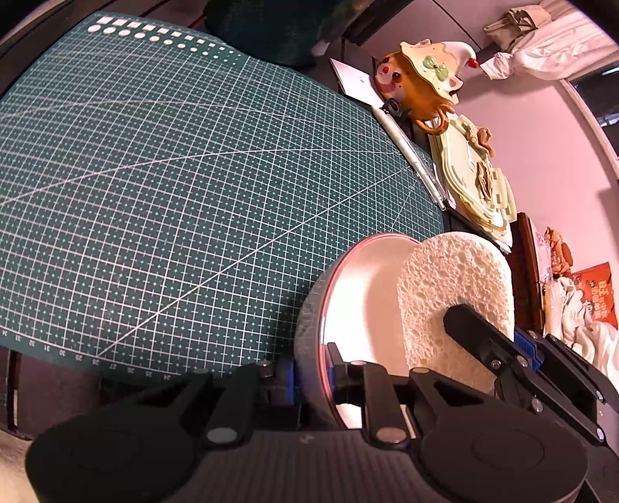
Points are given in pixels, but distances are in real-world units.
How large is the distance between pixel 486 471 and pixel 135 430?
8.2 cm

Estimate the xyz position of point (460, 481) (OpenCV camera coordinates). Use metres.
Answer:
(0.030, 0.039, 0.045)

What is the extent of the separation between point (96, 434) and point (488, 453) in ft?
0.314

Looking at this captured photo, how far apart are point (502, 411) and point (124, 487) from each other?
3.80 inches

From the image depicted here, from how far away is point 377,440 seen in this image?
0.205 ft

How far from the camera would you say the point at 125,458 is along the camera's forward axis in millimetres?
47

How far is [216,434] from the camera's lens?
62 millimetres

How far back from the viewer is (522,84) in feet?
3.165

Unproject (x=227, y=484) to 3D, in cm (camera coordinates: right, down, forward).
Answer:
(-1.6, 3.7, 4.6)

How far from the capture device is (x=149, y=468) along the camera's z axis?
0.046 m

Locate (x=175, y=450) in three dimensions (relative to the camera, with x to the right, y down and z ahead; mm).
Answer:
(-31, 35, 53)

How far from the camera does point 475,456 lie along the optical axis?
0.170 feet

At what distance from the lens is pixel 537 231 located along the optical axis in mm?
1974

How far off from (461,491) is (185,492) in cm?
5.4

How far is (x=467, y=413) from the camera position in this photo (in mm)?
68

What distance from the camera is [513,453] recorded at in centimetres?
5.0
